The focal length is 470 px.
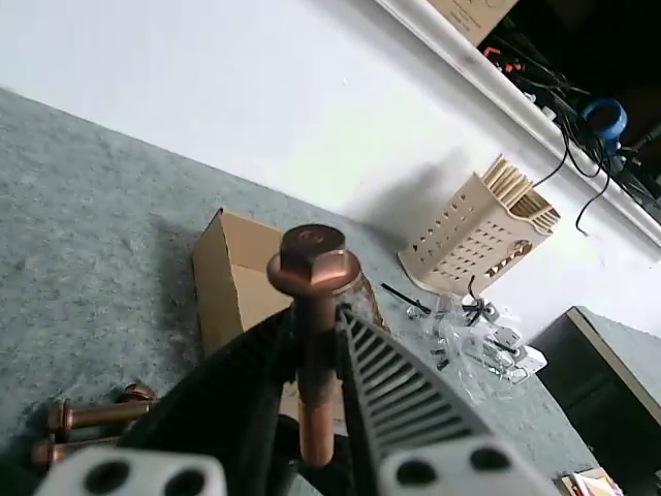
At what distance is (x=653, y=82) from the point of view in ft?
3.000

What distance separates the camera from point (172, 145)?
1.637 ft

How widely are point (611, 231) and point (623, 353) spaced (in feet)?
1.178

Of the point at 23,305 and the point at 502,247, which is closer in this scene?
the point at 23,305

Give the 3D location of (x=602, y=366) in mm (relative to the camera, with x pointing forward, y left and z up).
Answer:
(1122, -653, -282)

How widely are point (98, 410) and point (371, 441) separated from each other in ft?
0.674

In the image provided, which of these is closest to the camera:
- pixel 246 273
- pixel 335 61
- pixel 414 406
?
pixel 414 406

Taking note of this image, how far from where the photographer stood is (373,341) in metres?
0.105

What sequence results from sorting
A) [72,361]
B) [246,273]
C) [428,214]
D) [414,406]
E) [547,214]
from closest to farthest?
[414,406] < [72,361] < [246,273] < [547,214] < [428,214]

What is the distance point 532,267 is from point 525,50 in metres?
0.411

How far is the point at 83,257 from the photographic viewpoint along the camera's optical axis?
1.061ft

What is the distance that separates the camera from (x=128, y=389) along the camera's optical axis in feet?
0.849

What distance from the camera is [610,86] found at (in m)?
0.887

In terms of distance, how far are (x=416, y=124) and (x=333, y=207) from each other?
0.156 m

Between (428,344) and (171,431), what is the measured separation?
48.0 cm

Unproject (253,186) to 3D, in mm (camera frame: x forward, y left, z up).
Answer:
(566, 94, 76)

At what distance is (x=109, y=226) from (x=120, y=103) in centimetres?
15.5

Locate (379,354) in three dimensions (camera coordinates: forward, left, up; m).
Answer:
(0.102, -0.011, -0.023)

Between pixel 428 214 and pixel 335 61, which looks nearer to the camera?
pixel 335 61

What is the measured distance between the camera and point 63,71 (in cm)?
41.3

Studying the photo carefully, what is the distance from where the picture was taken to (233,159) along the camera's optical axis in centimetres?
54.0

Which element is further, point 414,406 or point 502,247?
point 502,247

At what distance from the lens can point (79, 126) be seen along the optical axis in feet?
1.421
